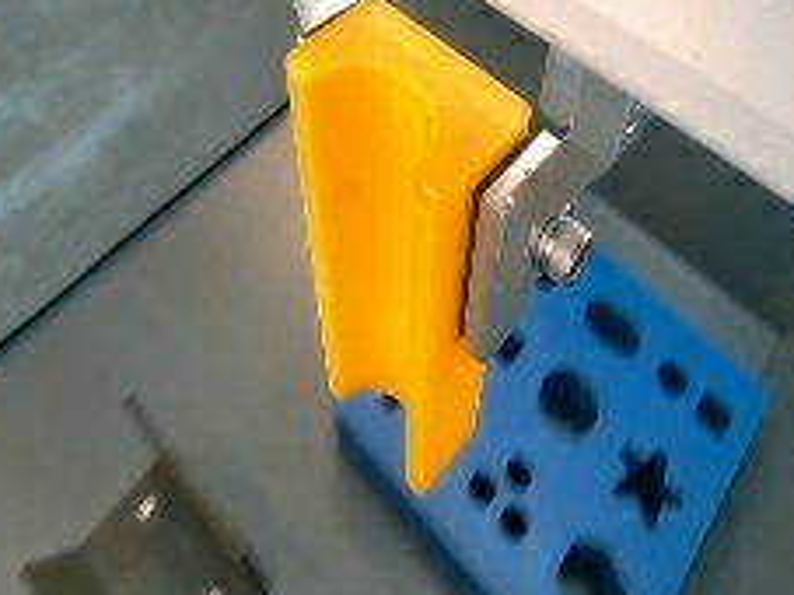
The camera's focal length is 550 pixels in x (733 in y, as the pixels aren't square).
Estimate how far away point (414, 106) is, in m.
0.122
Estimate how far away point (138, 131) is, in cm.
51.2
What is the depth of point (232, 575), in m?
0.383
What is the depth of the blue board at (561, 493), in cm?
37.9
